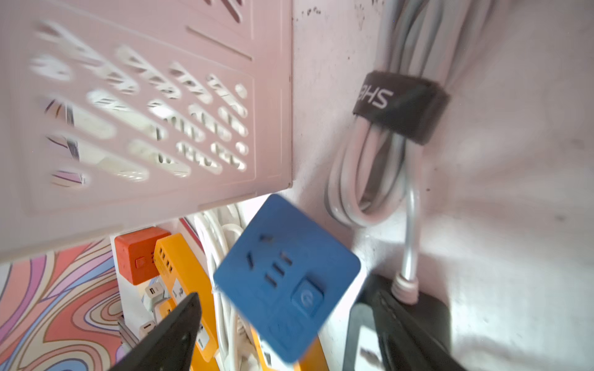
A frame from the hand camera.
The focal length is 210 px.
### Give me the difference in range between the spot at pixel <164, 287> and the blue socket cube near <285, 272>, the first being farther.
25.2 cm

### Does the spot at pixel <226, 176> sit beyond the 9 cm mark from the camera?
yes

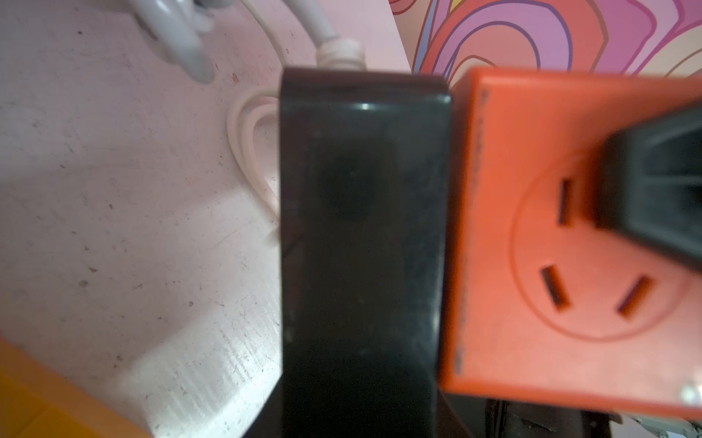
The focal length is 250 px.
### Give me the difference in range between the spot at pixel <222, 357> and the socket near <551, 246>, the first being farther.
9.0 cm

### Does the spot at pixel <85, 98> sit beyond the 20 cm mark from the camera?
no

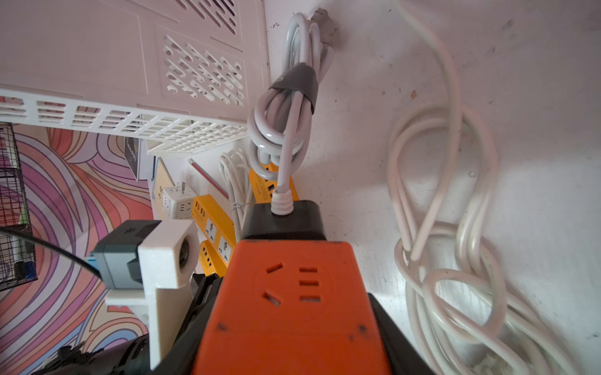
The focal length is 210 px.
### Does the spot at pixel <137, 293> sit beyond the 20 cm mark from the camera?
no

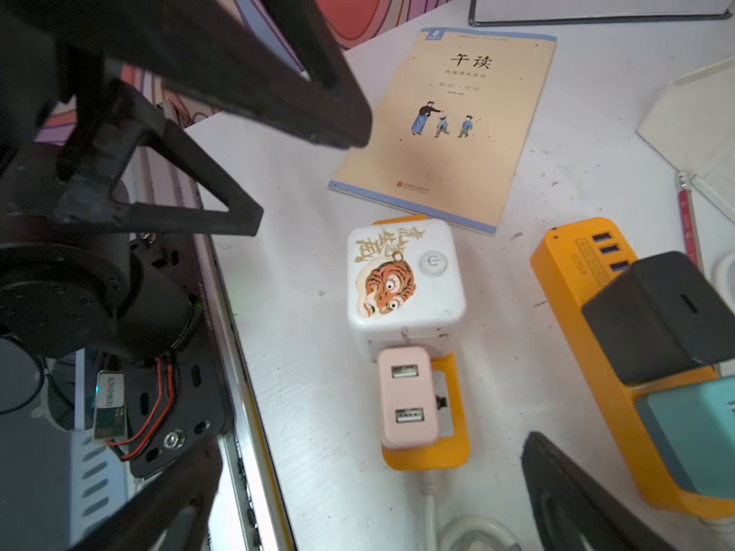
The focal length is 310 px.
### Does the spot at pixel <298, 491> sit beyond the 11 cm mark from the camera?
yes

